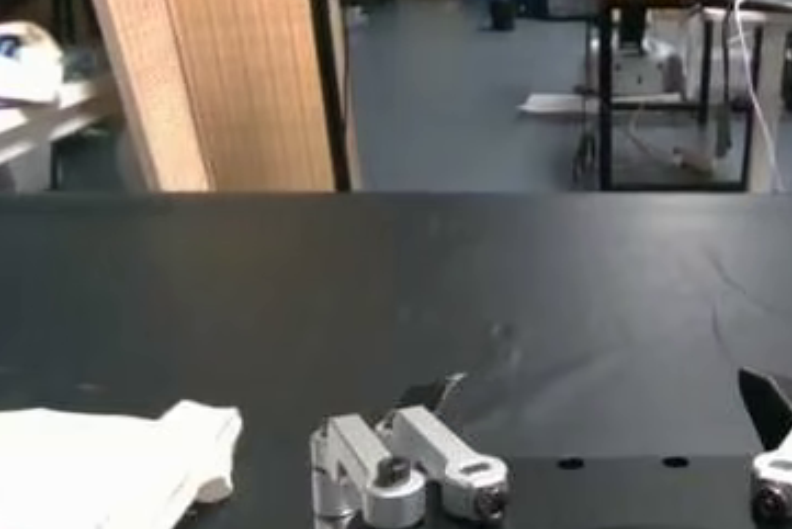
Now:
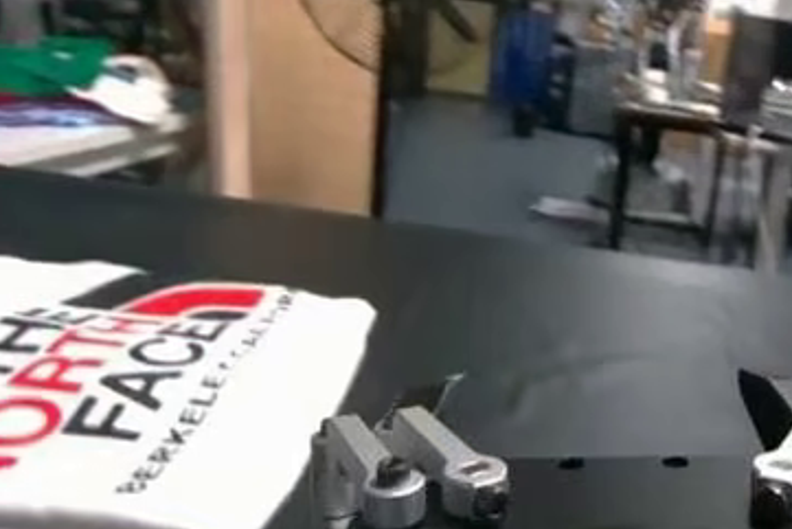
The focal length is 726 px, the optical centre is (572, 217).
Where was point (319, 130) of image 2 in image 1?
[268, 64]
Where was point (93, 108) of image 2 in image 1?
out of view
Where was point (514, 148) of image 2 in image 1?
[494, 43]
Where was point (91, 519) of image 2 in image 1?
out of view
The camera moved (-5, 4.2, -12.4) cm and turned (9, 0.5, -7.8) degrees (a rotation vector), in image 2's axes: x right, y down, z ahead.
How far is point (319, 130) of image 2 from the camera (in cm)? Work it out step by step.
Match in image 1: (268, 64)
Lens distortion: small
Corrected for the turn = (268, 64) rotated by (-9, -0.5, 7.8) degrees = (284, 140)
Disparity in x = 284 − 319 = -35 px
Pixels from centre = 284 − 572 = -288 px
Depth = (focal length × move right − pixels from centre × move ahead) ÷ disparity = (726 × (-5) − (-288) × (-12.4)) ÷ (-35) = (-3630 − 3571.2) ÷ (-35) = -7201.2 ÷ (-35) = 205.7 cm
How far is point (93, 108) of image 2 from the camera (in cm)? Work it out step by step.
Match in image 1: out of view, so can't triangulate
Depth by eye ≈ 102.1 cm
